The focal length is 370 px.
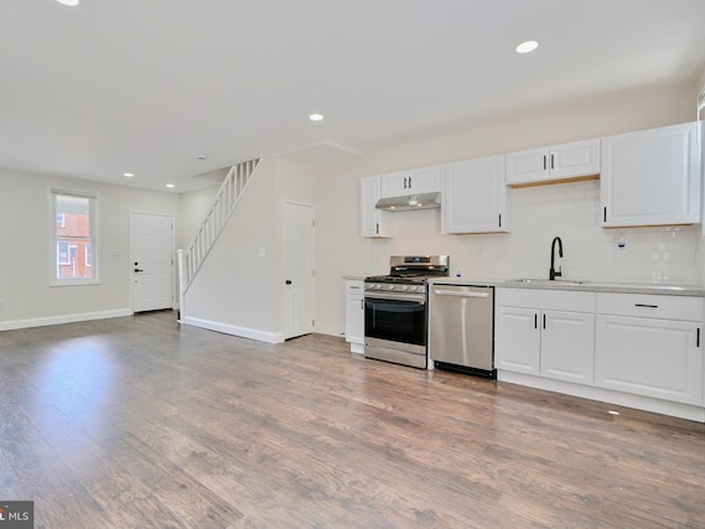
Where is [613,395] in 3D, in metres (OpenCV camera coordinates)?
(2.13, 1.07, 3.05)

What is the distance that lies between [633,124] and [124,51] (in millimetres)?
4240

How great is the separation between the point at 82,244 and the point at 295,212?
14.7ft

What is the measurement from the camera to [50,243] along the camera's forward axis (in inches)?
249

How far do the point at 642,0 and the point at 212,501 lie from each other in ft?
11.8

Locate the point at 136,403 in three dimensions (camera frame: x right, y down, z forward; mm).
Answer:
(-1795, 1153, 3009)

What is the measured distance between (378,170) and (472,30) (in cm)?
274

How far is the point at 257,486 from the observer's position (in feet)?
6.39

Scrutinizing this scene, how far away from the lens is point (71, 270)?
6660 mm

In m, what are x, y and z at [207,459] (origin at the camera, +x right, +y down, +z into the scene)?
(-0.88, 1.17, 2.20)

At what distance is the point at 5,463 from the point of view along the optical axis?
211 cm

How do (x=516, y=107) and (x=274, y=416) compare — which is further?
(x=516, y=107)

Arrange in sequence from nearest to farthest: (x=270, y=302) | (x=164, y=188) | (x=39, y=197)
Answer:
(x=270, y=302) → (x=39, y=197) → (x=164, y=188)

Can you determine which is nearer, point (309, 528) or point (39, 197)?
point (309, 528)

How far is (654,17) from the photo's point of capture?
2285 millimetres

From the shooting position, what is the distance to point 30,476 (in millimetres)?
1999

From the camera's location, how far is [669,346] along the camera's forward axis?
2771 mm

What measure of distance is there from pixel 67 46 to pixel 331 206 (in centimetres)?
357

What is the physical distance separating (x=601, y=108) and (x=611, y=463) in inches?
121

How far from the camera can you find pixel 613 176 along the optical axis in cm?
322

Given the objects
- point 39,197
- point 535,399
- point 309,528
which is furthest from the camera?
point 39,197

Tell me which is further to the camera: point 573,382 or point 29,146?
point 29,146

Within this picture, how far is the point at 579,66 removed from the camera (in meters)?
2.84
